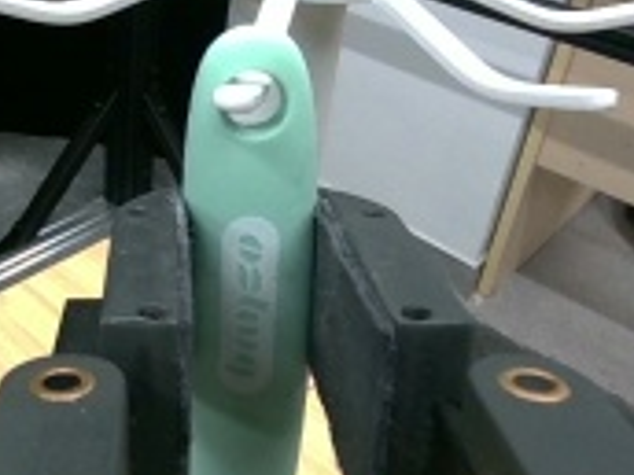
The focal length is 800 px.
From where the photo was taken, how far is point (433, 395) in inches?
3.13

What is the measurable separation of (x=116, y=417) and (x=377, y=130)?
161.7cm

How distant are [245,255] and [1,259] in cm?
163.7

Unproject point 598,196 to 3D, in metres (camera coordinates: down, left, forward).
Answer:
(-0.102, -0.672, 2.095)

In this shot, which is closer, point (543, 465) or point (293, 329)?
point (543, 465)

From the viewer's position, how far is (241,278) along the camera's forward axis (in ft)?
0.34

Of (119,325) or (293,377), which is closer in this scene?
(119,325)

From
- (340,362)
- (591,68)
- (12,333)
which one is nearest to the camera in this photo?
(340,362)

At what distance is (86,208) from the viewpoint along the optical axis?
6.162 ft

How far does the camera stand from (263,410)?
12.1cm

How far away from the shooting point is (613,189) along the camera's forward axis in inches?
58.17

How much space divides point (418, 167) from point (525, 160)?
0.21 m

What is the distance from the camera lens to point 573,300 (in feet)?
5.73

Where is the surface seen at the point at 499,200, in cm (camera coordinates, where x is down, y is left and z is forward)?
(-7.1, -33.3, 158.7)

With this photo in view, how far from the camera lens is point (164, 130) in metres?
1.58

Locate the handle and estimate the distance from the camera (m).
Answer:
(252,318), 0.109 m

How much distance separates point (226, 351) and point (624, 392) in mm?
1560

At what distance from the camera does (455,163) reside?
1.59m
